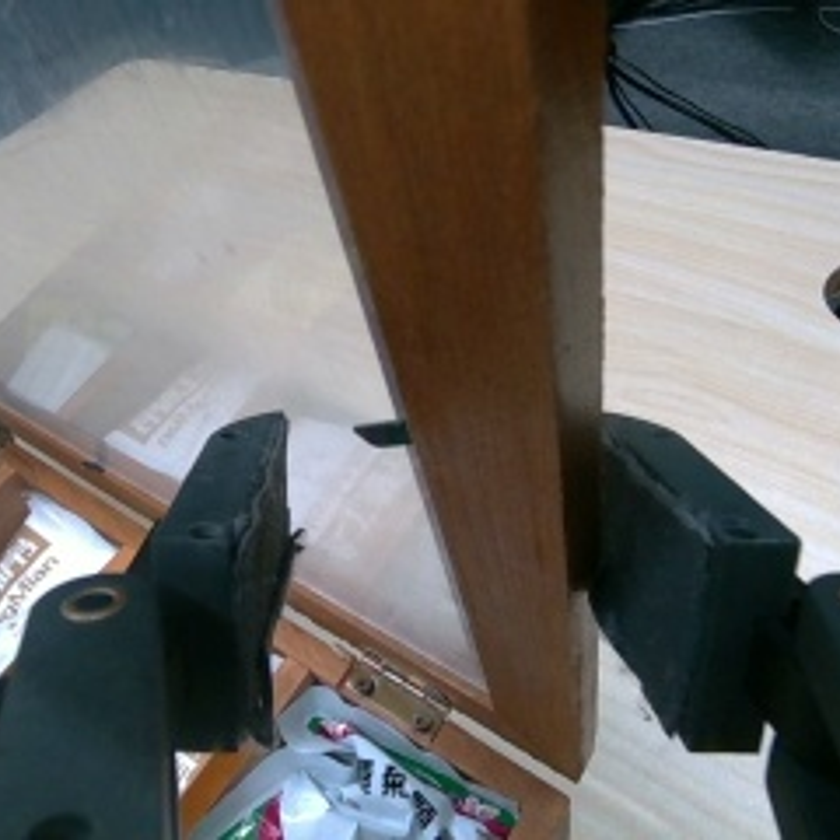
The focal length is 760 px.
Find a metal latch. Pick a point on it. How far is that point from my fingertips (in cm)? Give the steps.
Where the fingertips would meet: pixel (430, 463), depth ~ 11.2 cm
Metal latch: pixel (411, 705), depth ~ 17.1 cm
Forward = object depth - fingertip depth = 17.1 - 11.2 = 5.9 cm
Right of the fingertips ~ 0.0 cm
Down from the fingertips ~ 5.8 cm
Straight-line distance = sqrt(forward**2 + right**2 + down**2) = sqrt(5.9**2 + 0.0**2 + 5.8**2) = 8.3 cm
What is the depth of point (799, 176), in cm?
34.4
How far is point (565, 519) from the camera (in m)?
0.07
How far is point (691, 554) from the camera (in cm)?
7.2
